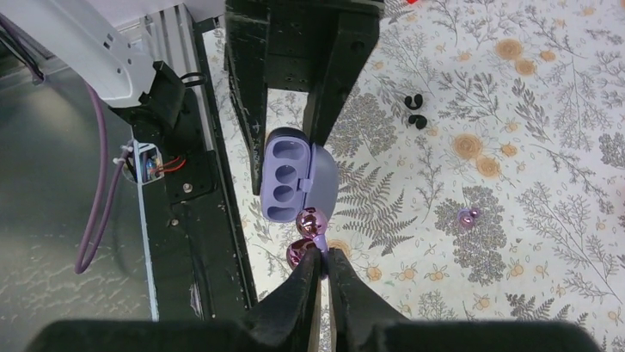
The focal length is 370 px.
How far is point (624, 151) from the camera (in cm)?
48.4
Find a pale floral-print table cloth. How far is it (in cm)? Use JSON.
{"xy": [549, 77], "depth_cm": 53.7}
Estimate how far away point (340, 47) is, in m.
0.192
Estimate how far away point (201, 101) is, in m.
0.613
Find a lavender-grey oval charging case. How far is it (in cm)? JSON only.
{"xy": [299, 163], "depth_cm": 22.4}
